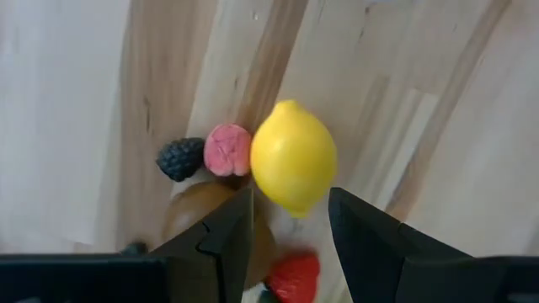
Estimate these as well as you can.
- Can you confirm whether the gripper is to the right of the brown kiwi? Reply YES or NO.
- YES
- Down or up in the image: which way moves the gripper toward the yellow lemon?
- up
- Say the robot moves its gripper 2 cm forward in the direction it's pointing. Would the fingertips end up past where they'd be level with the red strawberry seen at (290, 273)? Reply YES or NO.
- NO
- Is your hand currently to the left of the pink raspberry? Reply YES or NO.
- NO
